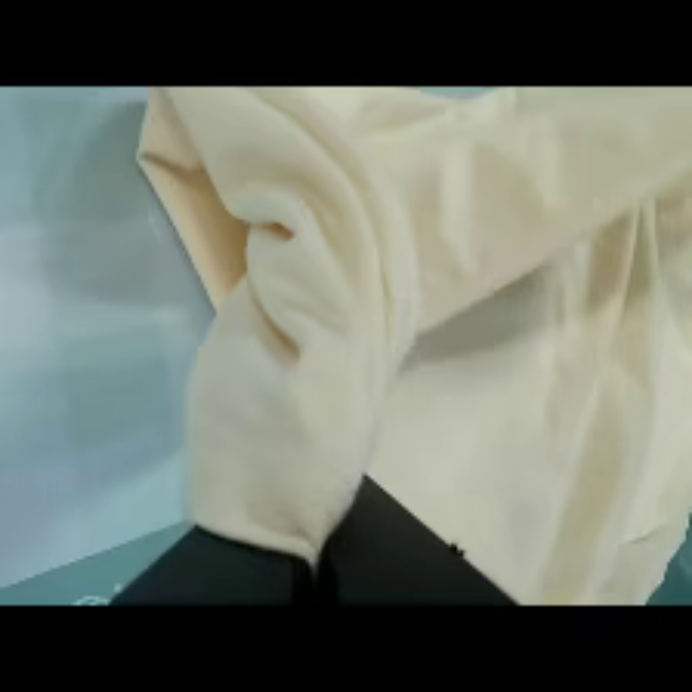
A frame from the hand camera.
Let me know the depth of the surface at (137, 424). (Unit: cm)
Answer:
approximately 27.3cm
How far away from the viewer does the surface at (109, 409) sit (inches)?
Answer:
approximately 10.5in
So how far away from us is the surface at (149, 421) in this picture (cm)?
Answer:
approximately 27.6cm
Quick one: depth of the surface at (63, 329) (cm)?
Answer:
approximately 25.2cm
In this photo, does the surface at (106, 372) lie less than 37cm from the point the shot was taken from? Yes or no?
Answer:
yes
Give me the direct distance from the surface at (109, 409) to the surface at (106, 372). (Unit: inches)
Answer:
approximately 0.5in
